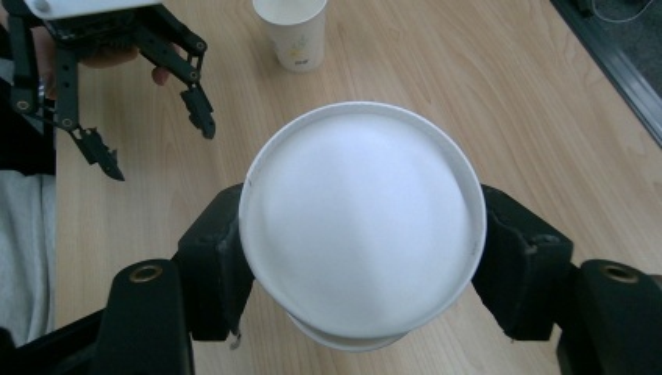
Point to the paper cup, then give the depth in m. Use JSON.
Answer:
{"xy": [292, 27], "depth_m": 0.317}

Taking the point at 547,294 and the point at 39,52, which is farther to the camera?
the point at 39,52

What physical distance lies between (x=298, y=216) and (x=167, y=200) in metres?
0.305

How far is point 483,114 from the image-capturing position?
355 mm

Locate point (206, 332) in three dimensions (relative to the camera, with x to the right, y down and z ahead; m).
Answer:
(-0.027, 0.031, 0.073)

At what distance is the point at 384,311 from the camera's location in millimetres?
73

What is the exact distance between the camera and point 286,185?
0.277 feet

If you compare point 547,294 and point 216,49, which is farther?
point 216,49

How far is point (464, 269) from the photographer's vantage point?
0.075 metres

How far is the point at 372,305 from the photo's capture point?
0.073 meters

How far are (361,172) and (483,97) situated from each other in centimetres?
33.2

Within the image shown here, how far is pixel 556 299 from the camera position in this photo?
0.231 ft

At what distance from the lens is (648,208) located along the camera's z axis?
1.018 feet

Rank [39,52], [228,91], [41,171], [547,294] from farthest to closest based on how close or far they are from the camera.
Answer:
1. [41,171]
2. [228,91]
3. [39,52]
4. [547,294]

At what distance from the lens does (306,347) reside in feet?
0.937

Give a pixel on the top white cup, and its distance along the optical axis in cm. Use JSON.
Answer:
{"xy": [359, 214], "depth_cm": 8.1}

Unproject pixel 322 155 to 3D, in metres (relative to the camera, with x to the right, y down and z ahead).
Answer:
(-0.002, -0.008, 0.086)

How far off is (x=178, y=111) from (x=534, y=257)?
0.390m

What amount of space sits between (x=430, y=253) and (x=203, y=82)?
1.260 ft
